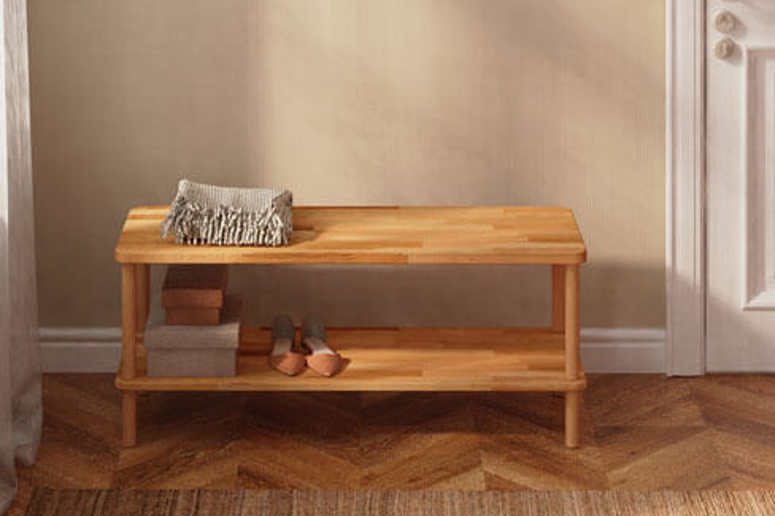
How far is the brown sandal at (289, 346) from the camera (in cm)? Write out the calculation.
Endpoints: (276, 318), (294, 376)
Actual span ~ 14.5 cm
Span in the image = sqrt((294 - 276)**2 + (376 - 318)**2) = 61 px
Focal length ~ 1230 px
Depth = focal length * actual span / span in the image = 1230 * 14.5 / 61 = 292.4 cm
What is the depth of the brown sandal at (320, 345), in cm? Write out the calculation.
Endpoints: (303, 322), (337, 375)
Actual span ~ 14.9 cm
Span in the image = sqrt((337 - 303)**2 + (375 - 322)**2) = 63 px
Depth = focal length * actual span / span in the image = 1230 * 14.9 / 63 = 290.9 cm
